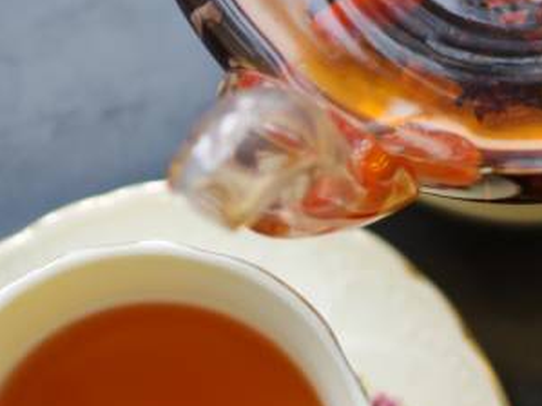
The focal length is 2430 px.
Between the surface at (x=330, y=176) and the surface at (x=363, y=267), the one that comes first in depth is the surface at (x=330, y=176).
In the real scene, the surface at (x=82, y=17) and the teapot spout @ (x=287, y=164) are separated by 13.9 cm, point to point.
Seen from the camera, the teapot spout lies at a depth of 40.1 cm.
